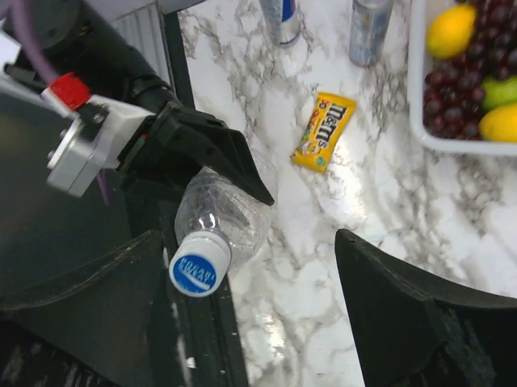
Prompt: If the picture were flipped upside down, would the blue-and-white cap at (199,268) be above the yellow candy packet at (322,133)?
Options: no | yes
Response: yes

Prompt: Which side of the yellow candy packet at (322,133) would I tap, right or left as seen in the image, to move it closer to the blue-and-white cap at (199,268)?
Options: left | right
Response: right

Prompt: Zoomed in at the bottom of this image and scrolling up, which of the blue-and-white cap at (199,268) or the yellow candy packet at (322,133) comes into view first?
Options: the blue-and-white cap | the yellow candy packet
Response: the blue-and-white cap

Prompt: A person stands across from the camera looking straight at it. To that person, is the blue-and-white cap at (199,268) on the left or right side of the yellow candy packet at (322,133)?
Options: right | left
Response: right

